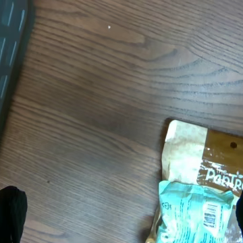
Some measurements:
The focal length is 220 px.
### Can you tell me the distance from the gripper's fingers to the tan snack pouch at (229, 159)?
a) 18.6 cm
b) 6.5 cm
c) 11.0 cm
a

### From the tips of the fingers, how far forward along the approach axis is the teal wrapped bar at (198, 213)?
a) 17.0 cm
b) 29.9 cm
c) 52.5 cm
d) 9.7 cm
d

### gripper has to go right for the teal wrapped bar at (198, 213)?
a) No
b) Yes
b

